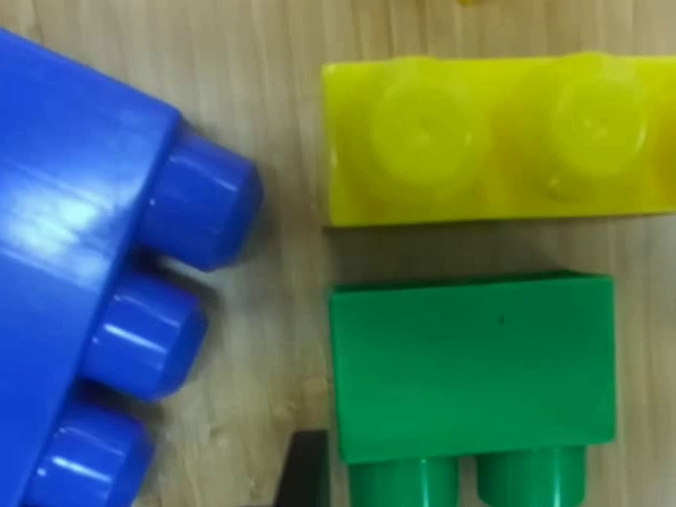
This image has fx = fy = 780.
After a pan to centre the green lego near (474, 360) that stops halfway, on which side of centre does the green lego near (474, 360) remain, right or left?
Right
Is the green lego near (474, 360) closer to the image's right edge than to its left edge?
Yes
